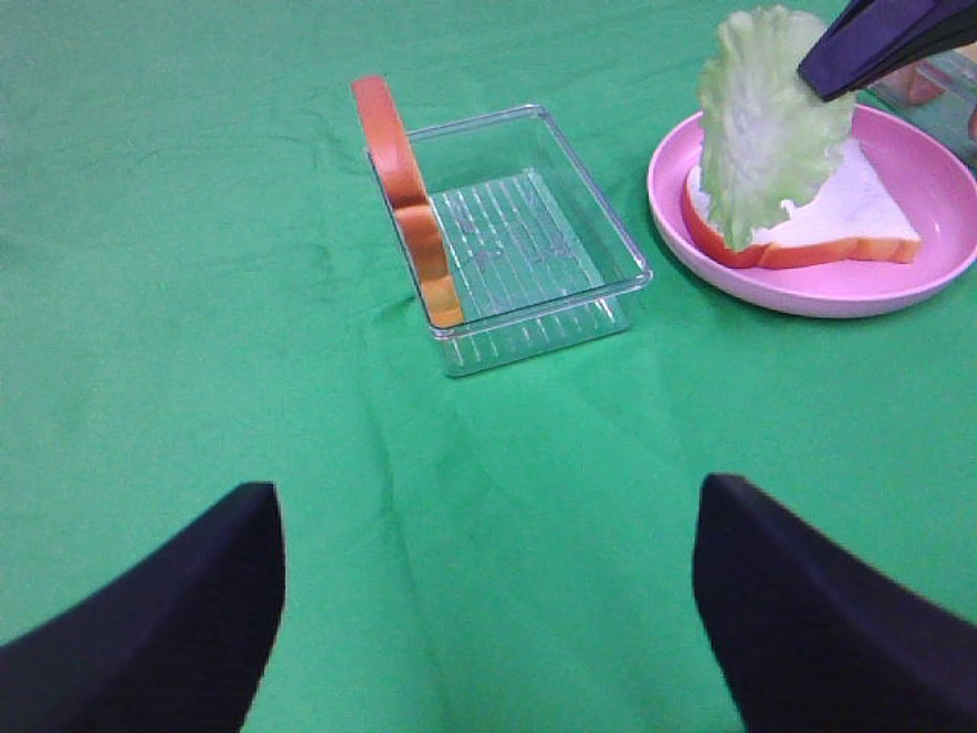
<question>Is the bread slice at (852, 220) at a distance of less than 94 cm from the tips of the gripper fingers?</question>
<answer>Yes.</answer>
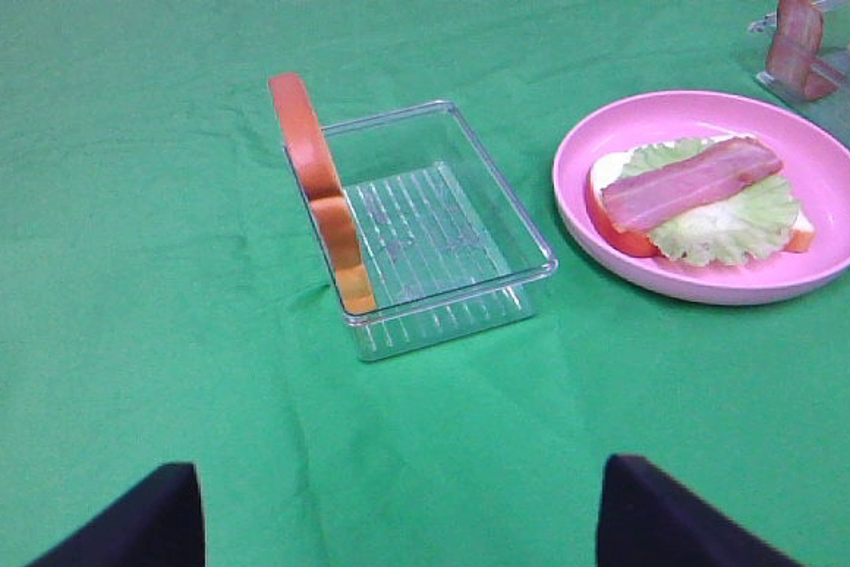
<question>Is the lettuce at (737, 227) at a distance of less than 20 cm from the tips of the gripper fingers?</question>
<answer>No.</answer>
